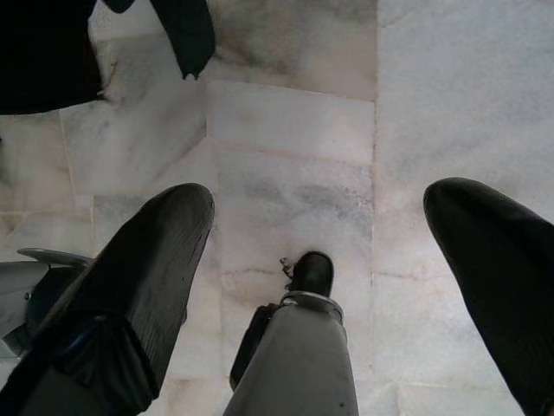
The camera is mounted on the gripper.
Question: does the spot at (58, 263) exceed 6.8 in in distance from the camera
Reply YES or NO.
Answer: YES

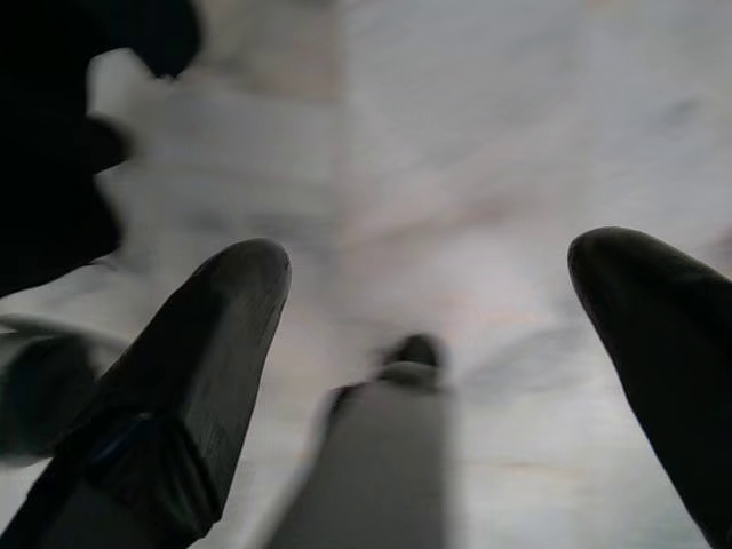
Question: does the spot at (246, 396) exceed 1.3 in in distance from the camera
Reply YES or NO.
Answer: YES

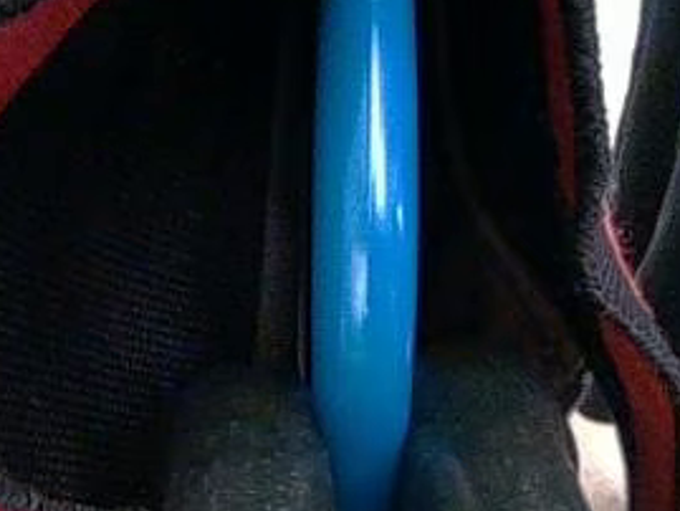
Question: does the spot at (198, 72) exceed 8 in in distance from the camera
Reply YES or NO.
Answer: NO

